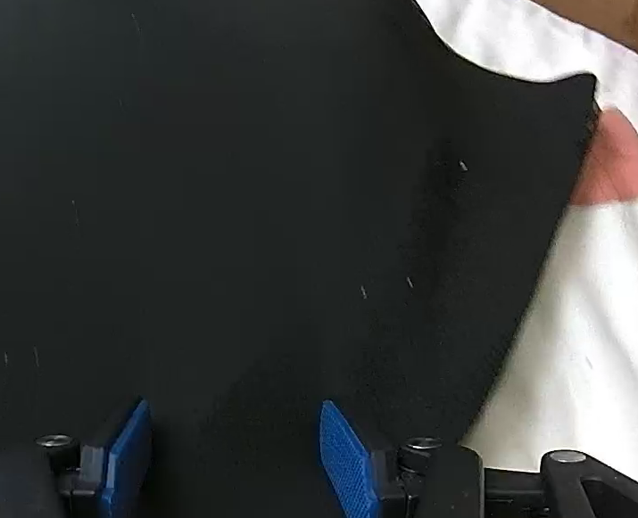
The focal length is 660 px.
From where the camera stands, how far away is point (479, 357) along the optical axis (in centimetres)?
17.7

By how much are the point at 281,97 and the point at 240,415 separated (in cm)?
10.8

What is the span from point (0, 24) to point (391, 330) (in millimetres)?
198

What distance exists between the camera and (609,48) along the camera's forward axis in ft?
0.983

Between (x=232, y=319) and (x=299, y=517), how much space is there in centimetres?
5.1

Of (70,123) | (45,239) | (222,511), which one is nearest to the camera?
(222,511)

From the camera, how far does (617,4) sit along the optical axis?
312mm

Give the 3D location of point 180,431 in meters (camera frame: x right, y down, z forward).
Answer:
(-0.030, 0.039, 0.143)

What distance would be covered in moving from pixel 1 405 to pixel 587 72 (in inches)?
9.98

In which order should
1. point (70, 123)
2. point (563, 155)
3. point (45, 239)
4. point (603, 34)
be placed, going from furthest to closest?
point (603, 34)
point (563, 155)
point (70, 123)
point (45, 239)

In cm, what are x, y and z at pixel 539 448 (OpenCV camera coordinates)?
(6.4, 5.4, 17.8)

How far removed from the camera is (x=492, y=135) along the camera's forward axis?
238mm

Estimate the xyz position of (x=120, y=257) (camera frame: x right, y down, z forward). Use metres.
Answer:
(-0.051, 0.000, 0.167)

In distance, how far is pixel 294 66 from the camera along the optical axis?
217 millimetres

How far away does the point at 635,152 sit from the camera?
9.95 inches

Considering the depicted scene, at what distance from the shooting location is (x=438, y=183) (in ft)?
0.683

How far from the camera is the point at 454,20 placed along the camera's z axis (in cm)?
31.0

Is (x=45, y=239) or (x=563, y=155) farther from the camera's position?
(x=563, y=155)

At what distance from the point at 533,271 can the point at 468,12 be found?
16.8 centimetres

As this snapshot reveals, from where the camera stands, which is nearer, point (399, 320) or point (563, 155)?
point (399, 320)

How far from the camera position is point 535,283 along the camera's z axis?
201 mm

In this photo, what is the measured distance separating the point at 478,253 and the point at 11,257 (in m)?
0.137
